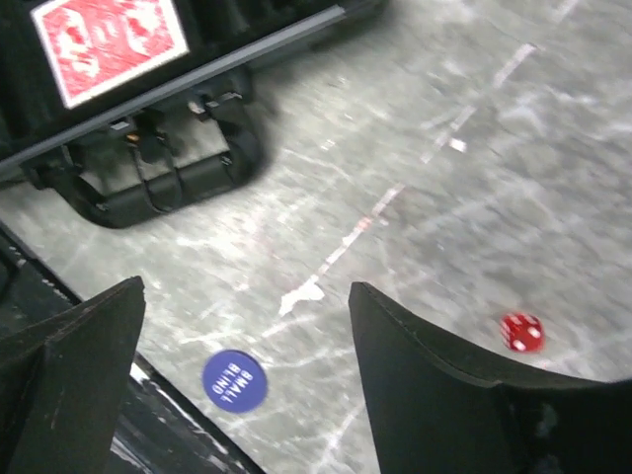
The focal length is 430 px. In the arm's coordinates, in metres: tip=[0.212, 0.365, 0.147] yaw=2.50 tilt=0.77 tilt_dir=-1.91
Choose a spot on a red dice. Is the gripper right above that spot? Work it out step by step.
Red dice: pixel (522, 331)
Spot straight below the gripper: (311, 234)
Gap right in the image ~ 0.123 m
Gap up in the image ~ -0.049 m
Image right, in the arm's axes = (cos(yaw), sin(yaw)) = (cos(2.50), sin(2.50)) = (-0.801, 0.598)
Image up, in the arm's axes = (-sin(yaw), cos(yaw)) = (-0.598, -0.801)
Move = gap right * image right + gap up * image up = 0.123 * (-0.801, 0.598) + (-0.049) * (-0.598, -0.801) = (-0.069, 0.113) m
New position = tip + move = (0.212, 0.365) + (-0.069, 0.113) = (0.143, 0.478) m
Length of the move = sqrt((-0.069)**2 + 0.113**2) = 0.132 m
Lined up (within 0.02 m)? 0.132 >= 0.02, so no
